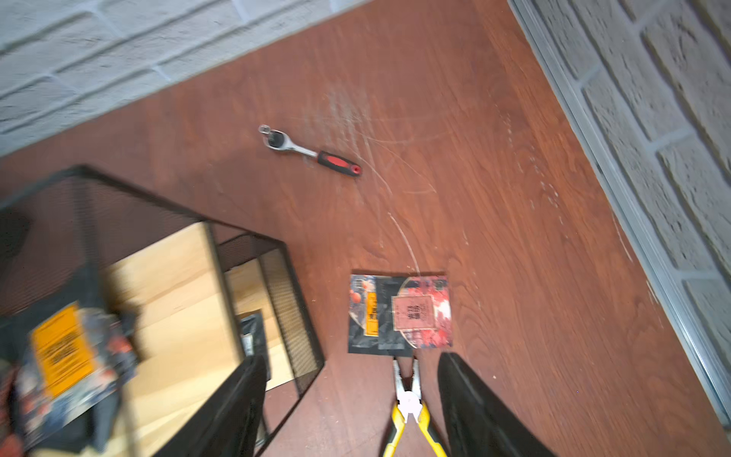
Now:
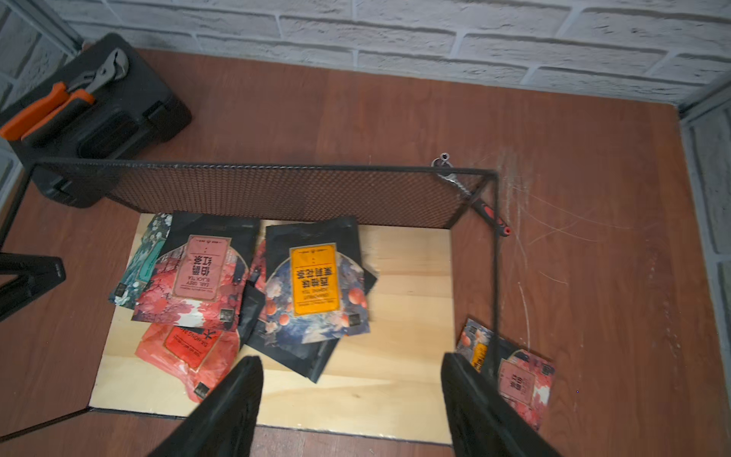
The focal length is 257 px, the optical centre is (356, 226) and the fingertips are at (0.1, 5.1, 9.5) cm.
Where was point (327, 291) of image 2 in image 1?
[78, 357]
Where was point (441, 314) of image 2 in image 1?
[210, 316]
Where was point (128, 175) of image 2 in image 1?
out of view
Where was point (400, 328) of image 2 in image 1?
[180, 350]
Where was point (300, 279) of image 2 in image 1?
[47, 358]
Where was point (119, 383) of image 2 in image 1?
out of view
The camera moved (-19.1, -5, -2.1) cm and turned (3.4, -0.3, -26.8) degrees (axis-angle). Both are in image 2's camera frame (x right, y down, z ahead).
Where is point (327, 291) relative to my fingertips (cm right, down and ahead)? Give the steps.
In image 1: (78, 357)
Lens distortion: small
Corrected for the turn = (78, 357) rotated by (-3.4, 0.3, 26.8) degrees = (43, 233)
Parallax in x = 43 - 327 = -284 px
Pixels from centre = 43 - 356 = -313 px
Depth = (focal length * move right - pixels from centre * move ahead) / parallax = (257 * (-19.1) - (-313) * (-2.1)) / (-284) = (-4908.7 - 657.3) / (-284) = -5566 / (-284) = 19.6 cm
Right of the camera ≈ -2.2 cm
Down from the camera ≈ 4.7 cm
Offset = (right, down, depth) - fingertips = (-2.2, 4.7, 19.6) - (0.1, 5.1, 9.5) = (-2.3, -0.4, 10.1) cm
Would closing now pinch that exact spot? no
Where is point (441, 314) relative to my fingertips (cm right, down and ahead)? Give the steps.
In image 1: (210, 316)
Lens distortion: small
Corrected for the turn = (210, 316) rotated by (-3.4, 0.3, 26.8) degrees = (181, 256)
Parallax in x = 181 - 441 = -260 px
Pixels from centre = 181 - 356 = -175 px
Depth = (focal length * move right - pixels from centre * move ahead) / parallax = (257 * (-19.1) - (-175) * (-2.1)) / (-260) = (-4908.7 - 367.5) / (-260) = -5276.2 / (-260) = 20.3 cm
Right of the camera ≈ 6.8 cm
Down from the camera ≈ 6.5 cm
Offset = (right, down, depth) - fingertips = (6.8, 6.5, 20.3) - (0.1, 5.1, 9.5) = (6.7, 1.4, 10.8) cm
Would closing now pinch that exact spot? no
